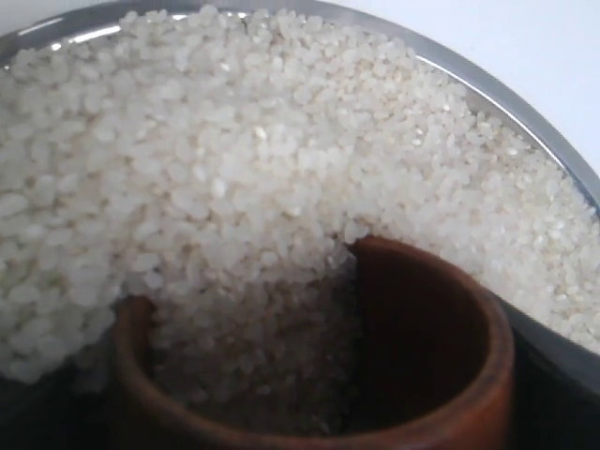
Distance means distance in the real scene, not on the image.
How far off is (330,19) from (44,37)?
0.073 meters

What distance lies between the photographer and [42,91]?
100mm

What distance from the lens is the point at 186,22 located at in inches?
4.66

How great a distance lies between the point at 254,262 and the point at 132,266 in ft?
0.081

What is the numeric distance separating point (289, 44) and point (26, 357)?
3.70 inches

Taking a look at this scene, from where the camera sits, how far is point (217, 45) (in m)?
0.117

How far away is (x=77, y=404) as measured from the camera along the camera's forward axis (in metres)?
0.079

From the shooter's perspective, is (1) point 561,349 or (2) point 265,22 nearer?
(1) point 561,349

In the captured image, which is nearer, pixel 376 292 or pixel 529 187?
pixel 376 292

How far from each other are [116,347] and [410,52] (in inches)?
4.27

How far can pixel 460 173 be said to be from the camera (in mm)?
133

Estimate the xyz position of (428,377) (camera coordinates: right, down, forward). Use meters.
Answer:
(0.029, 0.038, 0.103)

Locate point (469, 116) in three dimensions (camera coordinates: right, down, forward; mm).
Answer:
(51, -27, 140)

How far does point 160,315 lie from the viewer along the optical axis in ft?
0.305

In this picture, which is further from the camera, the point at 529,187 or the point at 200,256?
the point at 529,187

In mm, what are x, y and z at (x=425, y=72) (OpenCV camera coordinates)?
(37, -39, 136)

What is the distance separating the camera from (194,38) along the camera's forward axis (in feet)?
0.381

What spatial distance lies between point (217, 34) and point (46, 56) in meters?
0.040

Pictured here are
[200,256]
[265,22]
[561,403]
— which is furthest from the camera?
[265,22]

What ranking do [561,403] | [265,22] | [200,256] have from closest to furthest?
[561,403] < [200,256] < [265,22]

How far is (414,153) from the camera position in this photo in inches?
5.13

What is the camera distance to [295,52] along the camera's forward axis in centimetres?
12.5

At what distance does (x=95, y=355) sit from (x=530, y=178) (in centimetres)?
12.2
